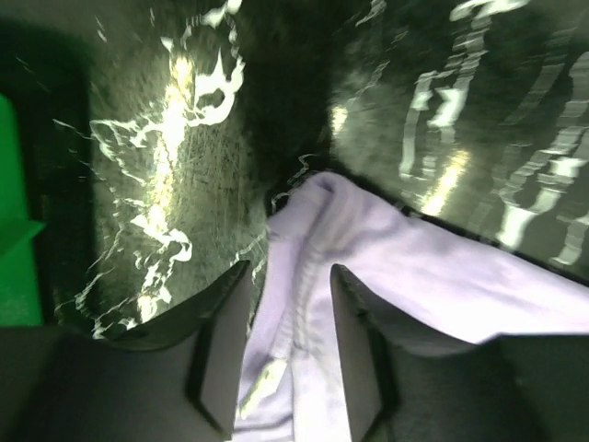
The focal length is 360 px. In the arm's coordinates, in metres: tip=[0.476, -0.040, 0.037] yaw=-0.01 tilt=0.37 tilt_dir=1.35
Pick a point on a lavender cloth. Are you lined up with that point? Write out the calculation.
Lavender cloth: at (477, 294)
Spot straight below the gripper: (288, 246)
Gap right in the image ≈ 0.097 m
Gap up in the image ≈ -0.030 m
Image right, in the arm's axes = (cos(yaw), sin(yaw)) = (cos(-0.01), sin(-0.01)) = (1.000, -0.010)
Image up, in the arm's axes = (-sin(yaw), cos(yaw)) = (0.010, 1.000)
Move = gap right * image right + gap up * image up = 0.097 * (1.000, -0.010) + (-0.030) * (0.010, 1.000) = (0.097, -0.031) m
New position = tip + move = (0.476, -0.040) + (0.097, -0.031) = (0.573, -0.071) m
Distance to move = sqrt(0.097^2 + (-0.031)^2) = 0.102 m
Lined up (within 0.02 m)? 0.102 >= 0.02, so no
